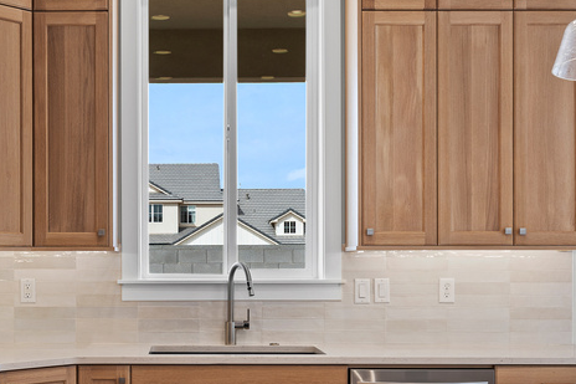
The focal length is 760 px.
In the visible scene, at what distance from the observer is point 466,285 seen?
3665 millimetres

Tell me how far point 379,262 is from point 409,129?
64 centimetres

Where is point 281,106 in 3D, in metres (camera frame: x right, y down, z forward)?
(-0.04, -0.40, 3.76)

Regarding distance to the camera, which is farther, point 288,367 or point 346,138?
point 346,138

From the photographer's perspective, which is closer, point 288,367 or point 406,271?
point 288,367

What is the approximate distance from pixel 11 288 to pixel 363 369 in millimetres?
1619

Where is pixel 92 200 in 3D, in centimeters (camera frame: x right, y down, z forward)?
(-83, 3, 316)

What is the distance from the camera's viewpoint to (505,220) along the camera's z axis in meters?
3.38

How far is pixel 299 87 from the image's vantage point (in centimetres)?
378

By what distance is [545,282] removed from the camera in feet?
12.1

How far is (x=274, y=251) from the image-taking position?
3.68 m

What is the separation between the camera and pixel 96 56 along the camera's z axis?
3235 mm

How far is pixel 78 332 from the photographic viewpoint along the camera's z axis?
339cm

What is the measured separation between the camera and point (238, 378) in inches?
118

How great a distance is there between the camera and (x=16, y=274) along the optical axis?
11.0 ft

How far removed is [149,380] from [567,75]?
1.83 m

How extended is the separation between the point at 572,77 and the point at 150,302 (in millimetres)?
2073

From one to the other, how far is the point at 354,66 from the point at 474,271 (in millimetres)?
1103

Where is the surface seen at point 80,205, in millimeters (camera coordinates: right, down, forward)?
(-878, 54, 3148)

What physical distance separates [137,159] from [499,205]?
1603mm

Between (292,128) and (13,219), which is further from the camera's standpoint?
(292,128)
